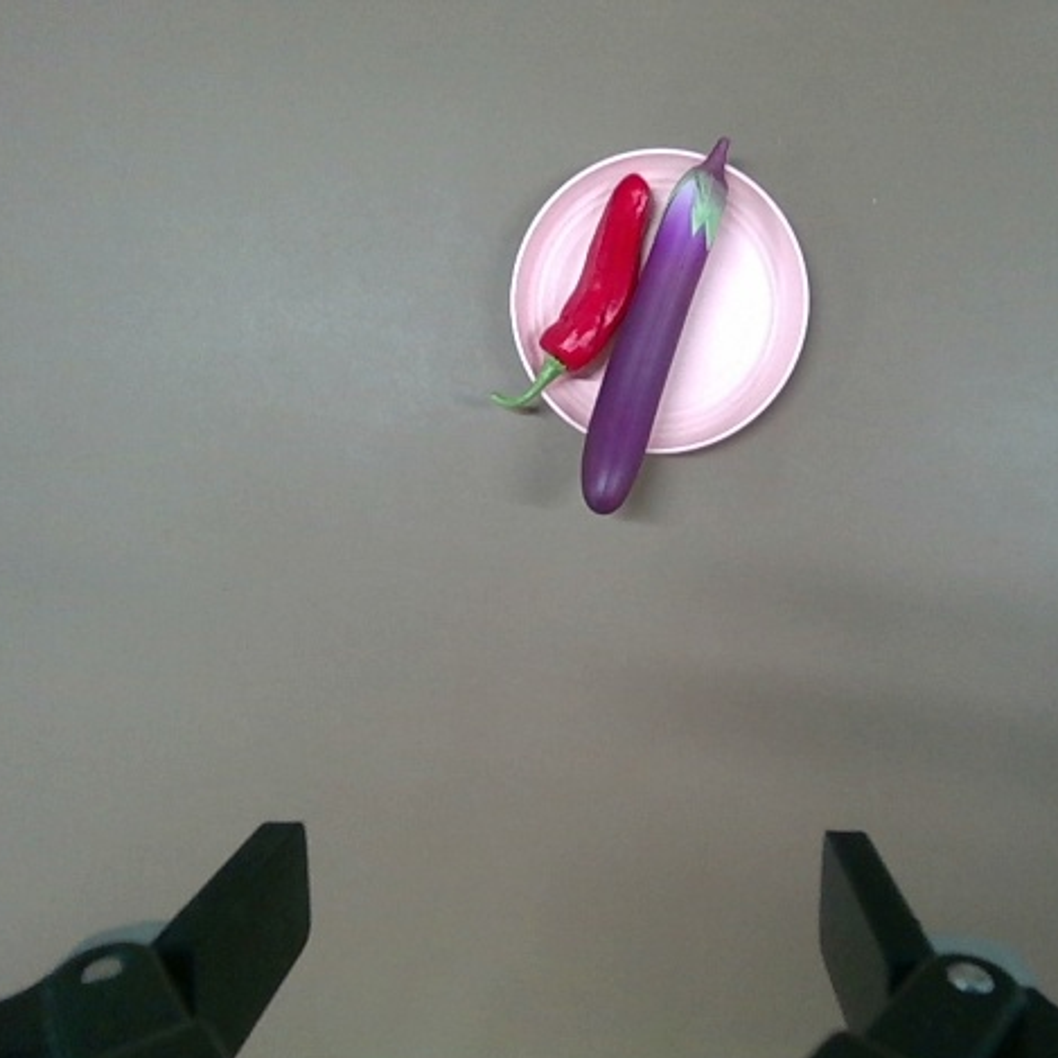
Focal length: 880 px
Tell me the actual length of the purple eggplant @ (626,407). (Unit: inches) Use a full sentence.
The estimated length of the purple eggplant @ (626,407) is 9.2 in.
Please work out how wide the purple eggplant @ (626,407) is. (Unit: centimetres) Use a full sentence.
The width across the purple eggplant @ (626,407) works out to 3.4 cm.
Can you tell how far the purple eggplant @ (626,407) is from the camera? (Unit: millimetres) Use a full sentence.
The purple eggplant @ (626,407) appears at a camera distance of 553 mm.
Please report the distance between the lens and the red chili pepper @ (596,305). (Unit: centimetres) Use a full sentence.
From the lens, the red chili pepper @ (596,305) is about 56.3 cm away.
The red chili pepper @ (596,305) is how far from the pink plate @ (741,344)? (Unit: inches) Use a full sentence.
The segment joining the pink plate @ (741,344) and the red chili pepper @ (596,305) has a length of 4.1 in.
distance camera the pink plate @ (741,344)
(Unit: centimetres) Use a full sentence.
Looking through the camera, the pink plate @ (741,344) is about 59.8 cm away.
